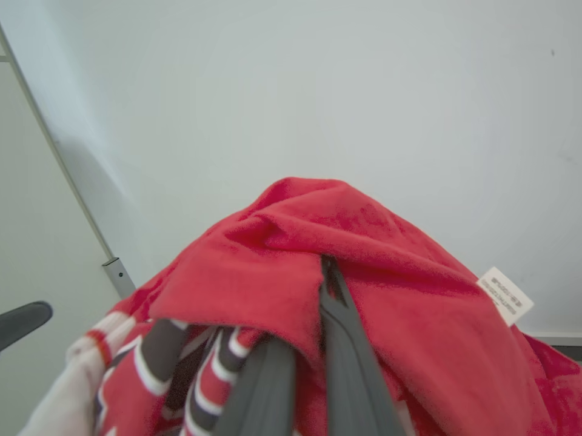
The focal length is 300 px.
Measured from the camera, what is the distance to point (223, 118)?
2.251ft

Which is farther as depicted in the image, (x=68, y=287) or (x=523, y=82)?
(x=68, y=287)

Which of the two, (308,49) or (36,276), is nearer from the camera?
(308,49)

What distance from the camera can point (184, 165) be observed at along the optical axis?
78.6 centimetres

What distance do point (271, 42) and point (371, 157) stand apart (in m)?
0.285

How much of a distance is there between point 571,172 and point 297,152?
0.489m

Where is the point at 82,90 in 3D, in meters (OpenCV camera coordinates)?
(-0.550, -0.336, 0.831)

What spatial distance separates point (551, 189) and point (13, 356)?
3.592 ft

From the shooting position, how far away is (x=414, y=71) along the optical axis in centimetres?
49.5

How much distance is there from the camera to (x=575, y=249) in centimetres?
47.3

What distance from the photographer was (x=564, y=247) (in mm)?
480

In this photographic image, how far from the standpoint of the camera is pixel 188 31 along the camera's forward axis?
2.107 feet

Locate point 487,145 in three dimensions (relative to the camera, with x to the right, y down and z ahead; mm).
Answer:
(331, -125, 483)

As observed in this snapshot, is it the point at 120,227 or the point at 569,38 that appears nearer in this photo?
the point at 569,38

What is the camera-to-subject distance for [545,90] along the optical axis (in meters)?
0.423

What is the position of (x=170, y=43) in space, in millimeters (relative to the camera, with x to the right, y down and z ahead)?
(-258, -372, 671)

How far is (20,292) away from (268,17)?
0.771 metres

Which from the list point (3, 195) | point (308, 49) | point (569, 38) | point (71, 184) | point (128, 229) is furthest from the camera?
point (128, 229)

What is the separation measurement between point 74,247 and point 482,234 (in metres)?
0.945

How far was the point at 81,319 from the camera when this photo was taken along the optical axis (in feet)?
2.467

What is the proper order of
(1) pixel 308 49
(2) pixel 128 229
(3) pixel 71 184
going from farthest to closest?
1. (2) pixel 128 229
2. (3) pixel 71 184
3. (1) pixel 308 49

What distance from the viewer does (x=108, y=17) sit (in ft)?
2.318

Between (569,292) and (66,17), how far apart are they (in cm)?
126.1
